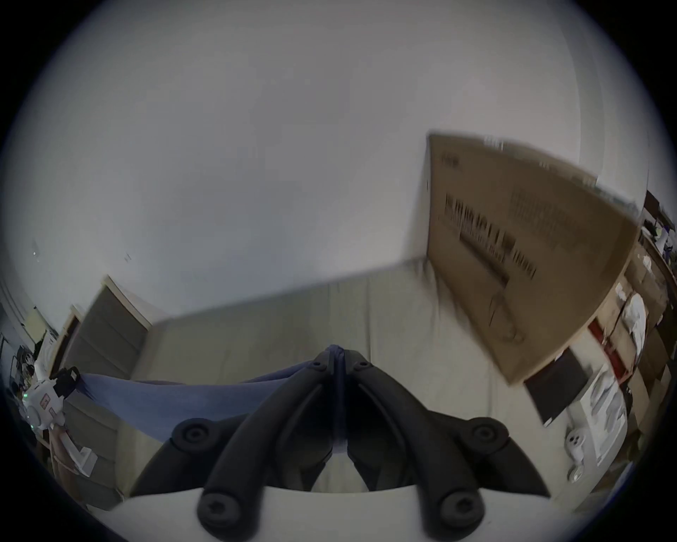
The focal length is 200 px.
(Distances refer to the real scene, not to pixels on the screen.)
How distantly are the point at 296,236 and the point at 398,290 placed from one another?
0.387m

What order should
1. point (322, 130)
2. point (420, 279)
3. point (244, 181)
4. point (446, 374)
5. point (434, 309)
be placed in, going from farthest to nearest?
point (420, 279) → point (434, 309) → point (244, 181) → point (322, 130) → point (446, 374)

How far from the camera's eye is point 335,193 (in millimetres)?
582

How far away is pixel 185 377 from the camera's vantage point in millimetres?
498

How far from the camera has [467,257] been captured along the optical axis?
0.502 meters

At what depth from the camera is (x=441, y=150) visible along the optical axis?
474 millimetres

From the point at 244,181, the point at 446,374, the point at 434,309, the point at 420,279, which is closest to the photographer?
the point at 446,374

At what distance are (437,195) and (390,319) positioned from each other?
1.415 feet

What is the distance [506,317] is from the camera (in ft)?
1.202

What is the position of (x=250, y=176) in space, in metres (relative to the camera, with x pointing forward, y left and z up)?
(0.501, 0.254, 0.272)

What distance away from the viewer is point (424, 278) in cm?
67.5

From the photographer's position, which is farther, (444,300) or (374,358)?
(444,300)

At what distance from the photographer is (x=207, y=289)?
0.726 m

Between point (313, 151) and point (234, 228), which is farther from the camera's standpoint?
point (234, 228)

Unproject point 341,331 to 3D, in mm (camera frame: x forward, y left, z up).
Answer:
(574, -8, -177)

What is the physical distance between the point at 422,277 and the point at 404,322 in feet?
0.681

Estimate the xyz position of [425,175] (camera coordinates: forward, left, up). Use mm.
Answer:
(575, -287, 316)

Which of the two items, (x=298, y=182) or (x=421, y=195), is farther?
(x=421, y=195)

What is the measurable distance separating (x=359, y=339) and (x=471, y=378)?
1.074 ft

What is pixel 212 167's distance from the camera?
0.455 m

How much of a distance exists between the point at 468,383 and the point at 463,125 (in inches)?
30.00

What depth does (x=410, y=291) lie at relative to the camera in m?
0.642

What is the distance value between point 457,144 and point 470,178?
0.101 meters
